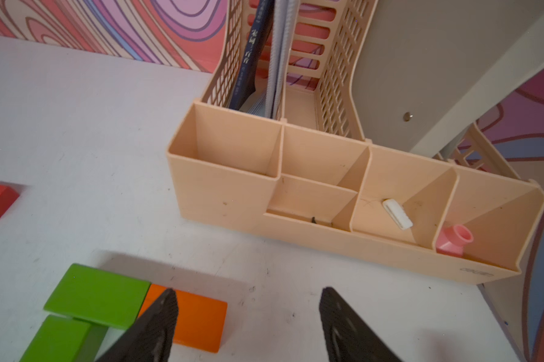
Is the green block near (95, 295) further left than the gripper is? Yes or no? Yes
Is my end effector aligned on the beige desk organizer near (260, 189) inside 1.2 inches? Yes or no? Yes
How far off is the orange block near (201, 311) from the fingertips in each gripper direction? (in inches) 1.5 to the left, then 2.3 down, then 1.3 forward
Along the approach vector, what's the offset from the TCP to the beige desk organizer near (260, 189)? (in inches) Digits only. 3.0
